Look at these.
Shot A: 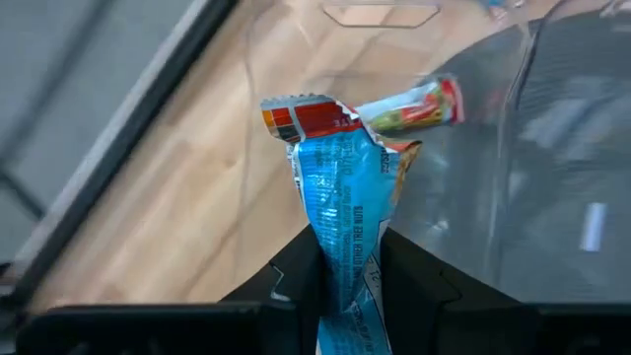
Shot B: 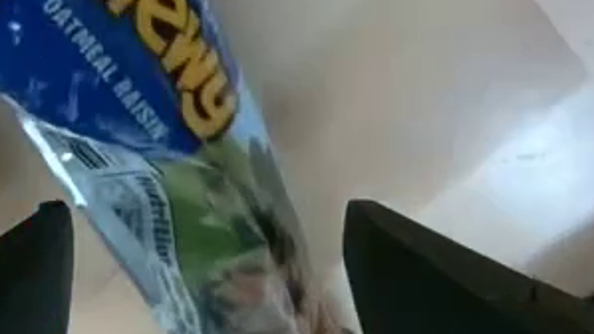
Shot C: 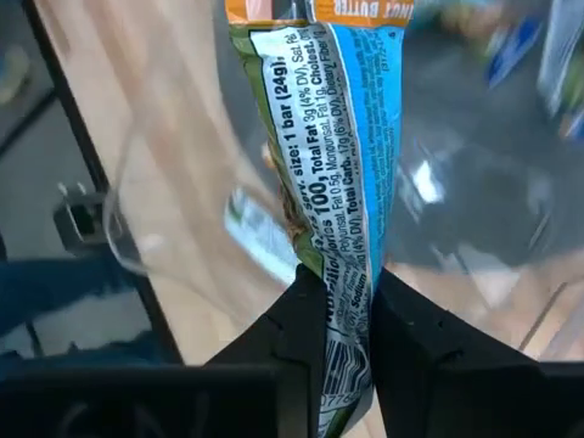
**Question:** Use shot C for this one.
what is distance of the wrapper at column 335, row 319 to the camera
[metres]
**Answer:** 0.085 m.

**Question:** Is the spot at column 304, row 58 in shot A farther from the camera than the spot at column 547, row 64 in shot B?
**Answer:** Yes.

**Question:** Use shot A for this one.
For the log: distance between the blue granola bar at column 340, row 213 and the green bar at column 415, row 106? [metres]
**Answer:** 0.202 m.

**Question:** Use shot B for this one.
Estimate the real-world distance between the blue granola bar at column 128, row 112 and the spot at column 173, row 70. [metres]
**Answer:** 0.008 m.

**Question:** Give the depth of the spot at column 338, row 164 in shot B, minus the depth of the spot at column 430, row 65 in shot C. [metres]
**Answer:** -0.140 m.

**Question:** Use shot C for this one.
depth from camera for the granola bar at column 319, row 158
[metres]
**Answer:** 0.081 m.

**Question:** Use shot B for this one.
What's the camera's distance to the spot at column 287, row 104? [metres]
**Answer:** 0.113 m.

